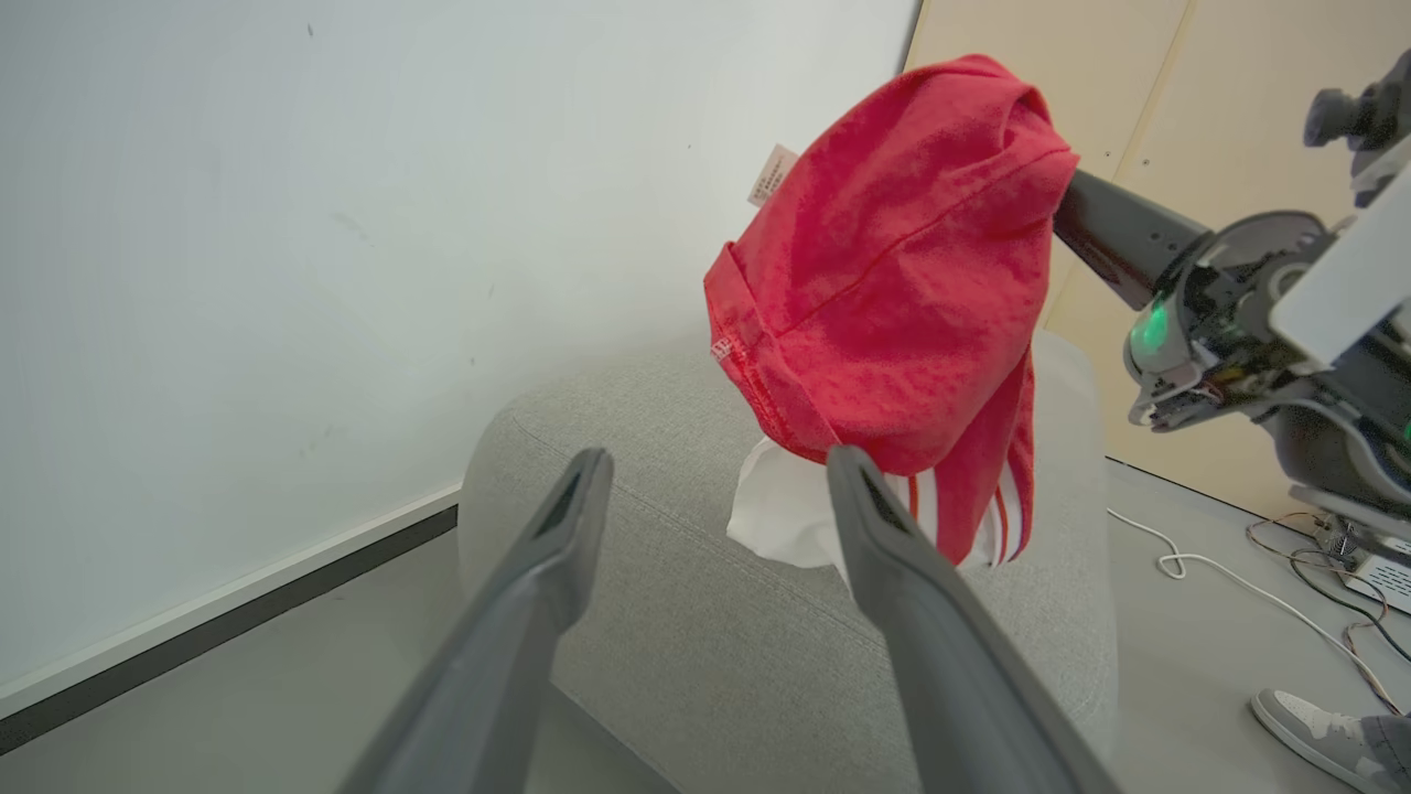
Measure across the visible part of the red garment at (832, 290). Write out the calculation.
Actual size ≈ 12.2 cm
Opposite edges: (706, 275), (1038, 317)
Size in pixels = sqrt((1038 - 706)^2 + (317 - 275)^2) = 335 px
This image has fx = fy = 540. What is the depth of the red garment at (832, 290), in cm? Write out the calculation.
Depth = focal length * actual size / size in pixels = 540 * 12.2 / 335 = 19.7 cm
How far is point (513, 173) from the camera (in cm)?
65.8
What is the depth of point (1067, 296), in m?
1.295
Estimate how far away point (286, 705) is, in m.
0.539
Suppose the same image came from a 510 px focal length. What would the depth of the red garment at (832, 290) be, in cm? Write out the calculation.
Depth = focal length * actual size / size in pixels = 510 * 12.2 / 335 = 18.6 cm
